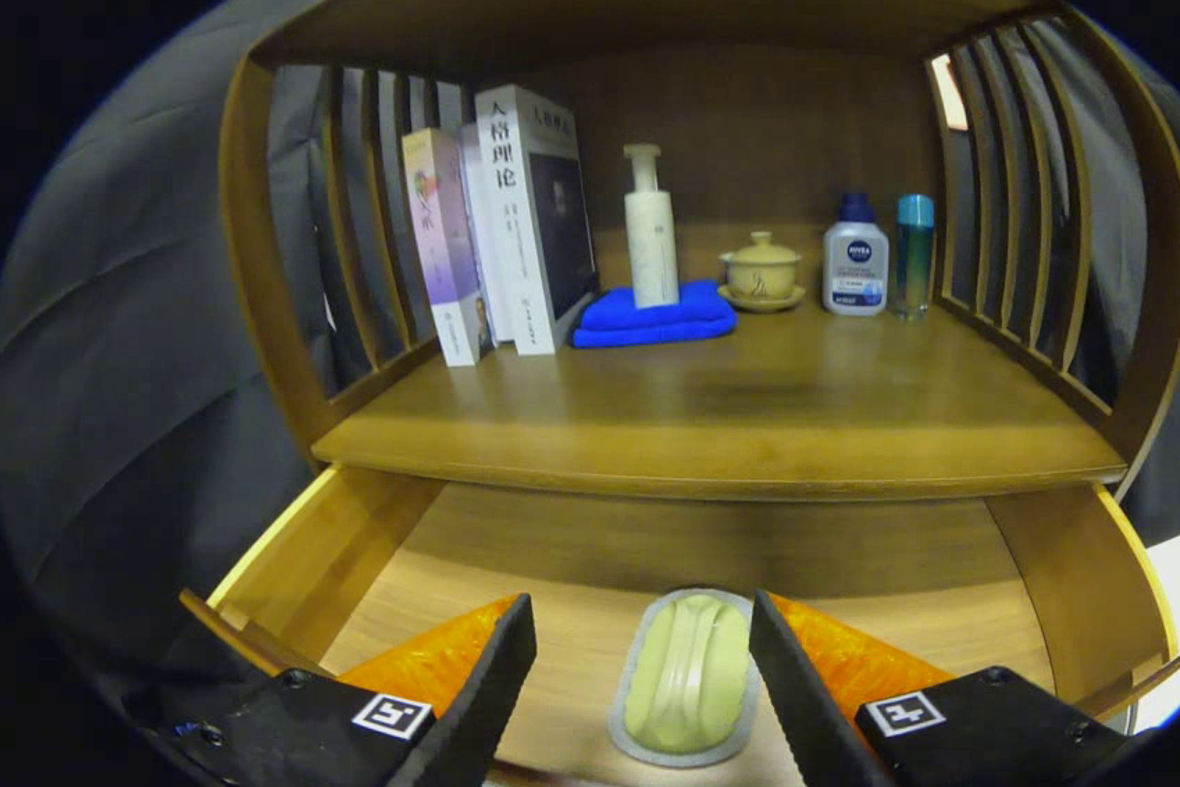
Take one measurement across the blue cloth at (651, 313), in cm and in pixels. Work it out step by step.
Real span: about 12.3 cm
Edges: (581, 320), (732, 307)
Span in the image = sqrt((732 - 581)^2 + (320 - 307)^2) = 152 px
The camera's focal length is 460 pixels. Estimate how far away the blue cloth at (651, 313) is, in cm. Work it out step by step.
Distance from the camera = focal length * real span / span in the image = 460 * 12.3 / 152 = 37.2 cm
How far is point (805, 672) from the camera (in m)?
0.088
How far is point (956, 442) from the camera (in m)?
0.198
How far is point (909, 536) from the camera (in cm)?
29.1
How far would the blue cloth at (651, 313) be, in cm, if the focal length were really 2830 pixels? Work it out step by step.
Distance from the camera = focal length * real span / span in the image = 2830 * 12.3 / 152 = 229.0 cm
